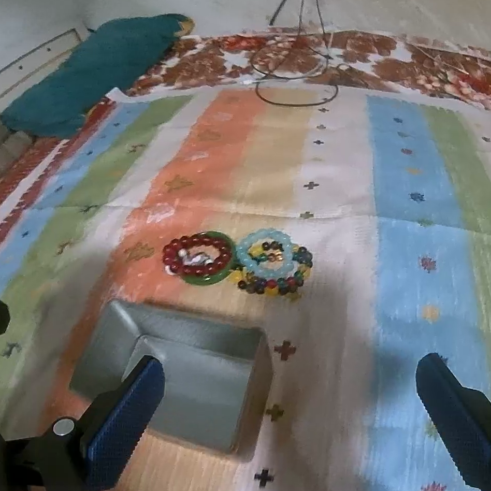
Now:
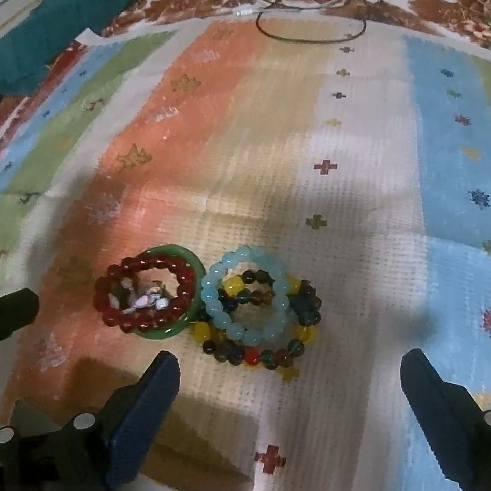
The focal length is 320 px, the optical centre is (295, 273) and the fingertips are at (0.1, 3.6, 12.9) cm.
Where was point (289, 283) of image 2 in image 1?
[293, 247]
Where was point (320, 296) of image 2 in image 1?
[312, 253]
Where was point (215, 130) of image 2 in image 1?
[236, 165]
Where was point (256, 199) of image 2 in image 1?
[267, 204]
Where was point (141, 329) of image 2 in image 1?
[193, 278]
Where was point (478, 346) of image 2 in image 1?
[420, 277]
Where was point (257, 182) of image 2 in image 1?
[267, 195]
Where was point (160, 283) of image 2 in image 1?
[205, 253]
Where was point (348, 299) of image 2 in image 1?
[329, 254]
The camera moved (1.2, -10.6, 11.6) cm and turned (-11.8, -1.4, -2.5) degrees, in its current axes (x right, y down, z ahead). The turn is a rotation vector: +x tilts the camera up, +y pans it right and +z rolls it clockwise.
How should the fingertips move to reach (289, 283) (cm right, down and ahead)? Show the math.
In image 1: (293, 247)
Lens distortion: small
Without the rotation = (293, 247) rotated by (11.8, 1.4, 2.5) degrees = (304, 179)
Disparity in y = 179 − 283 = -104 px
Pixels from centre = 179 − 273 = -94 px
Depth = (focal length × move down − pixels from centre × move ahead) ÷ disparity = (320 × (-10.6) − (-94) × 11.6) ÷ (-104) = (-3392 − (-1090.4)) ÷ (-104) = -2301.6 ÷ (-104) = 22.1 cm
Right of the camera = (x − centre x) × depth ÷ focal length = (289 − 295) × 22.1 ÷ 320 = -0.4 cm
Down from the camera = (y − centre y) × depth ÷ focal length = (283 − 273) × 22.1 ÷ 320 = 0.7 cm
Offset = (right, down, depth) − fingertips = (-0.4, 0.7, 22.1) − (0.1, 3.6, 12.9) = (-0.5, -2.9, 9.2) cm
Is that point where the fingertips would close? no
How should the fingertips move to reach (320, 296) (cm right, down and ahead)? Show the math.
In image 1: (312, 253)
Lens distortion: small
Without the rotation = (312, 253) rotated by (11.8, 1.4, 2.5) degrees = (323, 186)
Disparity in y = 186 − 296 = -110 px
Pixels from centre = 186 − 273 = -87 px
Depth = (focal length × move down − pixels from centre × move ahead) ÷ disparity = (320 × (-10.6) − (-87) × 11.6) ÷ (-110) = (-3392 − (-1009.2)) ÷ (-110) = -2382.8 ÷ (-110) = 21.7 cm
Right of the camera = (x − centre x) × depth ÷ focal length = (320 − 295) × 21.7 ÷ 320 = 1.7 cm
Down from the camera = (y − centre y) × depth ÷ focal length = (296 − 273) × 21.7 ÷ 320 = 1.6 cm
Offset = (right, down, depth) − fingertips = (1.7, 1.6, 21.7) − (0.1, 3.6, 12.9) = (1.6, -2.0, 8.8) cm
Is that point where the fingertips would close? no
